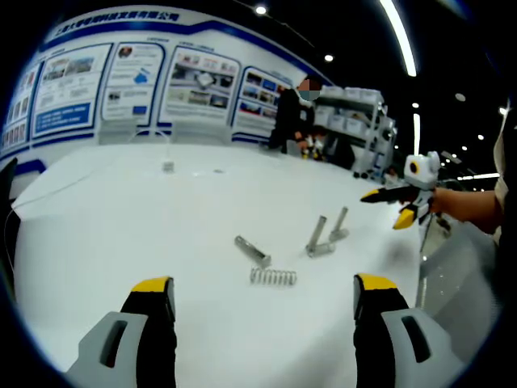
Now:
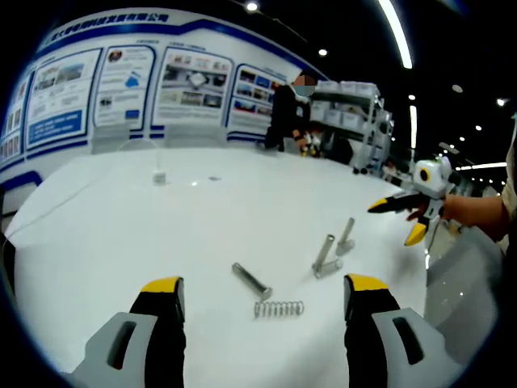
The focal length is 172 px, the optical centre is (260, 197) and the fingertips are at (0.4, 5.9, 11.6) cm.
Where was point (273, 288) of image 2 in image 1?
[271, 256]
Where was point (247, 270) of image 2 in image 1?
[249, 241]
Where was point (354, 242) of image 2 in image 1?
[347, 232]
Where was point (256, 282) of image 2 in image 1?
[257, 250]
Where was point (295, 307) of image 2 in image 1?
[288, 277]
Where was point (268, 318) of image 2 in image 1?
[263, 285]
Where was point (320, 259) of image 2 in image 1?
[313, 241]
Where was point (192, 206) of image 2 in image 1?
[198, 192]
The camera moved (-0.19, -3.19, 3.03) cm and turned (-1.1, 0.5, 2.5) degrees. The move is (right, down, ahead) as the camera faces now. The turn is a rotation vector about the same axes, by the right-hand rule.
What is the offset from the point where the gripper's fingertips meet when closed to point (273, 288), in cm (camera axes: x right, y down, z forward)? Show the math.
In image 1: (271, 256)
Lens distortion: too large to triangulate
Depth by eye ~ 18.8 cm
Right of the camera ~ 1.5 cm
Down from the camera ~ 11.0 cm
Offset = (right, down, depth) - fingertips = (1.5, 11.0, 18.8) - (0.4, 5.9, 11.6) = (1.1, 5.1, 7.2) cm
If I closed now, would that point be between the fingertips? no
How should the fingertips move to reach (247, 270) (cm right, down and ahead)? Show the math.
In image 1: (249, 241)
Lens distortion: too large to triangulate
Depth by eye ~ 21.0 cm
Right of the camera ~ -1.7 cm
Down from the camera ~ 9.5 cm
Offset = (right, down, depth) - fingertips = (-1.7, 9.5, 21.0) - (0.4, 5.9, 11.6) = (-2.1, 3.6, 9.4) cm
If I closed now, would that point be between the fingertips? no
